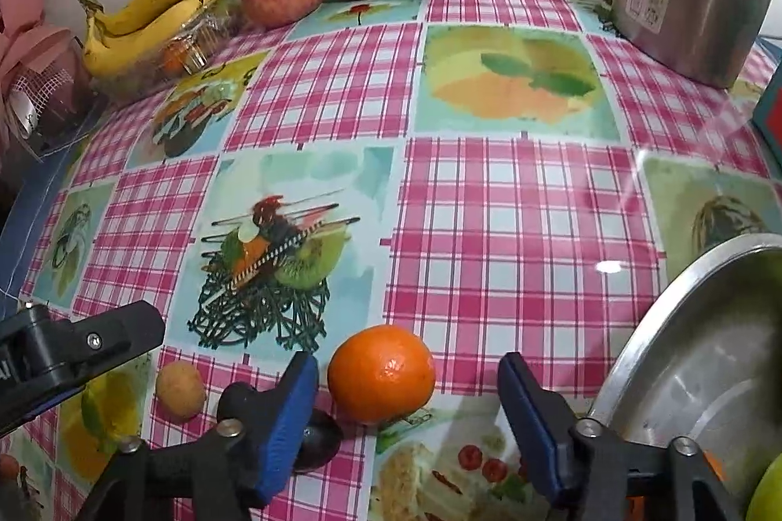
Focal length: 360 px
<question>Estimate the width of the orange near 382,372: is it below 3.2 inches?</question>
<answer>Yes</answer>
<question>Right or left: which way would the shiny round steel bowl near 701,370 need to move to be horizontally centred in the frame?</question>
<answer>Left</answer>
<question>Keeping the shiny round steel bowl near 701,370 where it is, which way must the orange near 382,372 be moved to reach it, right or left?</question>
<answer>Right</answer>
